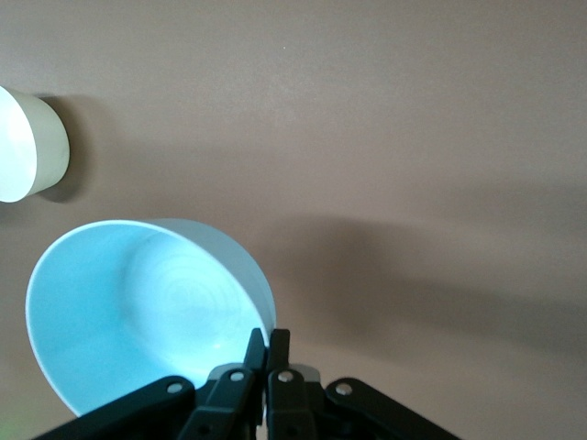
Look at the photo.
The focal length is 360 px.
Locate a white bowl and estimate the distance from the camera (m). Answer in JSON.
Answer: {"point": [27, 146], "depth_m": 0.356}
How long would a straight line from the blue bowl at <138, 313> to the surface at <206, 354> be, in m? Answer in JSON.
Answer: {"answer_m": 0.044}
